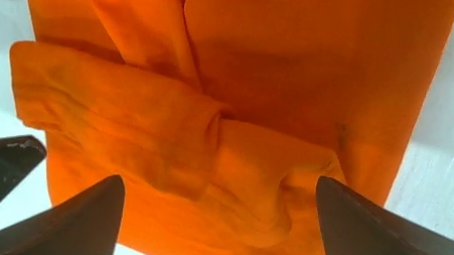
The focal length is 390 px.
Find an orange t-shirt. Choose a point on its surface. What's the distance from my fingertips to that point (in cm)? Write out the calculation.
Where the fingertips would meet: pixel (217, 183), depth ≈ 14.9 cm
Orange t-shirt: pixel (238, 48), depth ≈ 18.6 cm
Forward = object depth − fingertip depth = 18.6 − 14.9 = 3.7 cm
Right of the fingertips ≈ 1.0 cm
Down from the fingertips ≈ -5.9 cm
Total distance = √(forward² + right² + down²) = √(3.7² + 1.0² + (-5.9)²) = 7.0 cm
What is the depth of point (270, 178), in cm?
17.7
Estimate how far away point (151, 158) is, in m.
0.19
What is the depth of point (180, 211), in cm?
21.9
